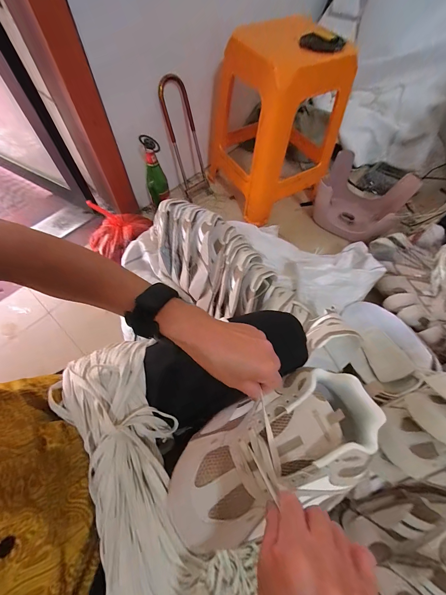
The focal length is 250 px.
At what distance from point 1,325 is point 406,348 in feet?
3.64

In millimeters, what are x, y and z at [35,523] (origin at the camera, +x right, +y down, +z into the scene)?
(-160, 192, 209)

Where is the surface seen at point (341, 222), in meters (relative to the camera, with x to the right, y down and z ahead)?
(0.472, -0.298, 0.978)

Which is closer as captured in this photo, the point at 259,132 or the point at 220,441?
the point at 220,441

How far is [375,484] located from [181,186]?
1084 millimetres

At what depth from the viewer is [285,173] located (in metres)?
1.10

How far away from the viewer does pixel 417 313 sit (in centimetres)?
66.9

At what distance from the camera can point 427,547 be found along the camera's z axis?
0.39 meters

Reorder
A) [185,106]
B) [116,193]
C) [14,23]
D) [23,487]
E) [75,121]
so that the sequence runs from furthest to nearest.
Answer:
[116,193] → [185,106] → [75,121] → [14,23] → [23,487]

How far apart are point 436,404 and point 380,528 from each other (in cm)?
25.4

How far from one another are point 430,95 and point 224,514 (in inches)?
58.63

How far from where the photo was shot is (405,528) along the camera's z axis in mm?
431

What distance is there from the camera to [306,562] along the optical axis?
163 mm

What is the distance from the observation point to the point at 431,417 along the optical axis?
0.42 meters

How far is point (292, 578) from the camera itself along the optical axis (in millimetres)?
160

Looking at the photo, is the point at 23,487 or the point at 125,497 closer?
the point at 23,487

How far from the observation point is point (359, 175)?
1.10 m

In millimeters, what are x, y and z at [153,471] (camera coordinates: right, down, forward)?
(-81, 203, 288)

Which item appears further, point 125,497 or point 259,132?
point 259,132

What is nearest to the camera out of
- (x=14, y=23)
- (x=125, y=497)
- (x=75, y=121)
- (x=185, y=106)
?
(x=125, y=497)

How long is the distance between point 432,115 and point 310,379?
1321 mm

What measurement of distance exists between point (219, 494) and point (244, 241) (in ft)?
1.72

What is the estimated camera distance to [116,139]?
777 millimetres
